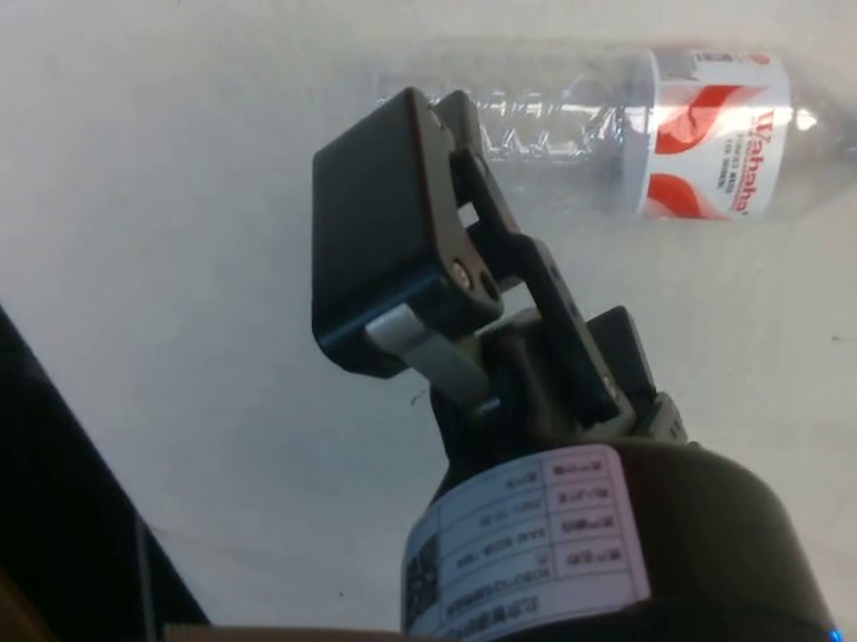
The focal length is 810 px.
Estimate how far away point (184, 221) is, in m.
0.42
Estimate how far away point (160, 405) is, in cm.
50.7
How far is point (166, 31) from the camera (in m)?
0.36
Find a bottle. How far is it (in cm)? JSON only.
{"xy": [659, 133], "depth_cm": 30.3}
